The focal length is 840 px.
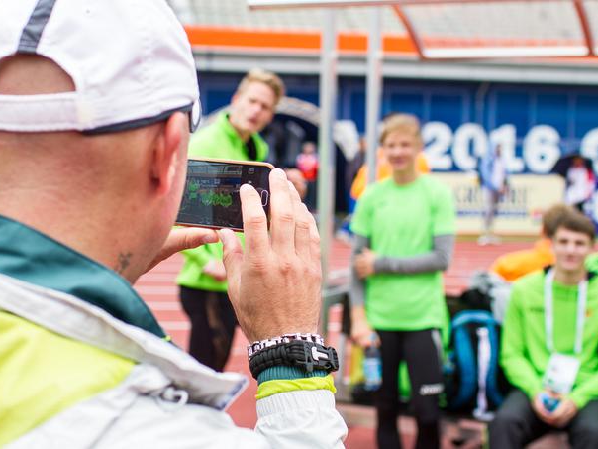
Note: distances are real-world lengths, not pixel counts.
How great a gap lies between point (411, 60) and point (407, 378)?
13344mm

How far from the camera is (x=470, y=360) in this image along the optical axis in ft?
14.4

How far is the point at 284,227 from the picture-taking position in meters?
1.10

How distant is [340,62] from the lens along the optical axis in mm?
16773

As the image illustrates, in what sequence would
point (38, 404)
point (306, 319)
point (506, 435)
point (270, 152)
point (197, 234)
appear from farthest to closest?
1. point (270, 152)
2. point (506, 435)
3. point (197, 234)
4. point (306, 319)
5. point (38, 404)

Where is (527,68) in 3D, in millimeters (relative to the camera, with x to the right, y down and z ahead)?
(4736, -3226, 17384)

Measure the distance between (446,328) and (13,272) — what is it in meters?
3.84

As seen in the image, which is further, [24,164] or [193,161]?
[193,161]

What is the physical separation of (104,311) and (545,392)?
11.5ft

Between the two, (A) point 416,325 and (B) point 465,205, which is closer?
(A) point 416,325

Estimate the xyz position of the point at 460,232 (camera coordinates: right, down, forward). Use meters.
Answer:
(3.27, 0.16, 16.93)

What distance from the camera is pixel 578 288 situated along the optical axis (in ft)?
13.6

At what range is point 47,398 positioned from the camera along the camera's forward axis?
77cm

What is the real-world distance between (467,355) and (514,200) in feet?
43.3

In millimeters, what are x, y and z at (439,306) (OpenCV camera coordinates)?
(706, 414, 4217)

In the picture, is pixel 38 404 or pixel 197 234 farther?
pixel 197 234

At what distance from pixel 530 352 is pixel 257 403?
3.39m

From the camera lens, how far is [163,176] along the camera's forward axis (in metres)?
0.96

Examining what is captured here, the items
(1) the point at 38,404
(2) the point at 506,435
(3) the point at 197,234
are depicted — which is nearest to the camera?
(1) the point at 38,404

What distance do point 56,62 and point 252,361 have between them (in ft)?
1.49

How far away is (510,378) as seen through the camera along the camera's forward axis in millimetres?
4153

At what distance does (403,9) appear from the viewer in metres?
4.76

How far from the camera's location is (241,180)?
1.42 meters
